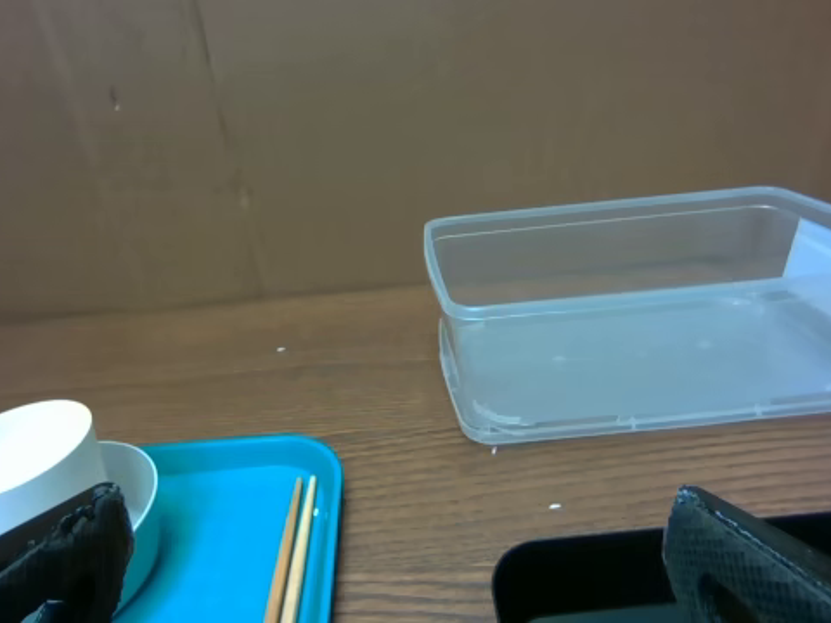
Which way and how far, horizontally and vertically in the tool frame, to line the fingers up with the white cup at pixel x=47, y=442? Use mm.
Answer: left by 186 mm and down by 116 mm
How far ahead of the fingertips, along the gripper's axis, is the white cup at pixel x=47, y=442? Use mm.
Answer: approx. 167 mm
